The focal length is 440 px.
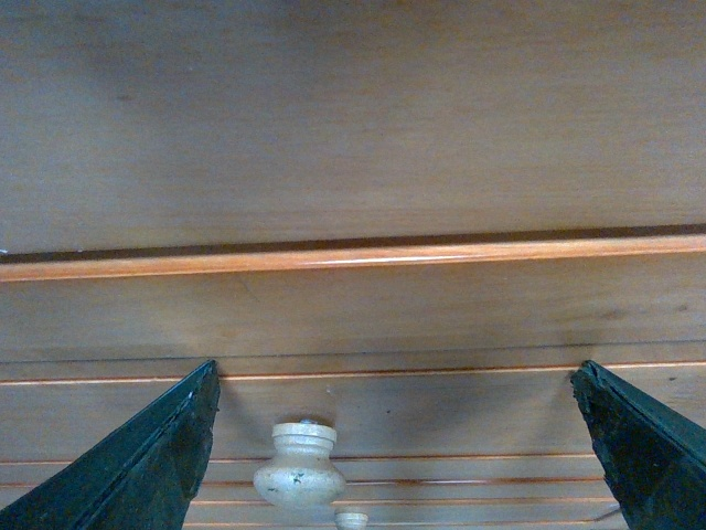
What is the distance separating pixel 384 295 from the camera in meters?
0.07

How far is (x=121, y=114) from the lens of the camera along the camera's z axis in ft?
0.18

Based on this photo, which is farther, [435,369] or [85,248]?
[435,369]

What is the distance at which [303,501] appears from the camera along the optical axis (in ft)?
0.37

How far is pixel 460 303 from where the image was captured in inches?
3.04

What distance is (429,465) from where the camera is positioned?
0.15 metres

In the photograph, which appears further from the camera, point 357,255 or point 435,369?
point 435,369

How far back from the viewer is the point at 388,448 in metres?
0.14

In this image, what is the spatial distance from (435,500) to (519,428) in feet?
0.30

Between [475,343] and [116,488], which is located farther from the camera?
[475,343]

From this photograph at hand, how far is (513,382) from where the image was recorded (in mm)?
104

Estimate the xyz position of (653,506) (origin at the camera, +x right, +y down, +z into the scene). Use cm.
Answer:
(5.4, 4.2, 7.8)

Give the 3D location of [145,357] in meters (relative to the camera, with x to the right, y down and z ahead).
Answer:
(-0.046, 0.019, 0.096)

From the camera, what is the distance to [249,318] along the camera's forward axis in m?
0.08

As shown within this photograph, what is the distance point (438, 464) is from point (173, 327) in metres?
0.11

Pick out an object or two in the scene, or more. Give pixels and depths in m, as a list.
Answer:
- round knob (299, 469): 0.112 m

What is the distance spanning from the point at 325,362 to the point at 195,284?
3.5 cm

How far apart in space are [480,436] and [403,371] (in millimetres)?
47
